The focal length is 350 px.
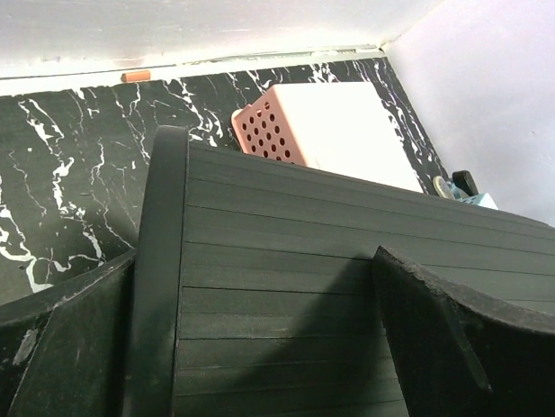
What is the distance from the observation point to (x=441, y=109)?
750 millimetres

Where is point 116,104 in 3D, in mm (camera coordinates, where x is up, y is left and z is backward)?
(105, 164, -353)

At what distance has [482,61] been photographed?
0.675 meters

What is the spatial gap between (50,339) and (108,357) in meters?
0.030

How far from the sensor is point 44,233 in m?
0.280

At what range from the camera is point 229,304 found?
0.112 metres

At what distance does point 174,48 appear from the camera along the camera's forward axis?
0.404 m

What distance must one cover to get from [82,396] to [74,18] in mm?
324

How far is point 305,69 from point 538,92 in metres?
0.427

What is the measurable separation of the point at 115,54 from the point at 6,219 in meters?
0.198

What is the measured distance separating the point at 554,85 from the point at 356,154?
457 millimetres

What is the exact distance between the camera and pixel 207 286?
0.366 feet

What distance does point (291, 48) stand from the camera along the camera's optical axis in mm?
563

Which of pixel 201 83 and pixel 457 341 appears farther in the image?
pixel 201 83

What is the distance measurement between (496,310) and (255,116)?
1.182 ft

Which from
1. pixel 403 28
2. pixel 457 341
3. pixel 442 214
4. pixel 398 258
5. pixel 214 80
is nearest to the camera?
pixel 457 341

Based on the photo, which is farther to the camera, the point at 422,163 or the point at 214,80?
the point at 422,163

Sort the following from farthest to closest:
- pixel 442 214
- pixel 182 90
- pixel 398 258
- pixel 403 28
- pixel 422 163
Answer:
pixel 403 28 → pixel 422 163 → pixel 182 90 → pixel 442 214 → pixel 398 258

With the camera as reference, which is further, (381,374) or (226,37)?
(226,37)

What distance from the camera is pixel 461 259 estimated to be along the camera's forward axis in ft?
0.567

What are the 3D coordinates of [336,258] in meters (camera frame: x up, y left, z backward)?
(-0.019, -0.023, -0.139)

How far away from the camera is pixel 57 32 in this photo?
0.988ft

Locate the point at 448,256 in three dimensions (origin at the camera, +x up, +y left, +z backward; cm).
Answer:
(-2.3, -8.2, -16.9)
